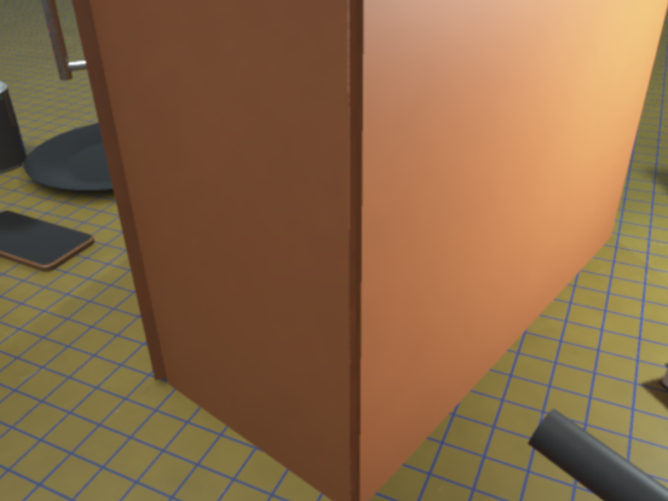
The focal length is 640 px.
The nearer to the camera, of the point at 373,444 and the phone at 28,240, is the point at 373,444.
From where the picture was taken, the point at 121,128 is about 39 centimeters away.
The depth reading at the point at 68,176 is 83 centimeters.
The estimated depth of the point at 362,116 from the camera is 27 centimeters.
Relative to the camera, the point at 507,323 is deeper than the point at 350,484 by 12 centimeters.
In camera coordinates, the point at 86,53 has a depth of 37 centimeters.
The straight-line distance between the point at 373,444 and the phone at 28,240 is 48 centimeters.
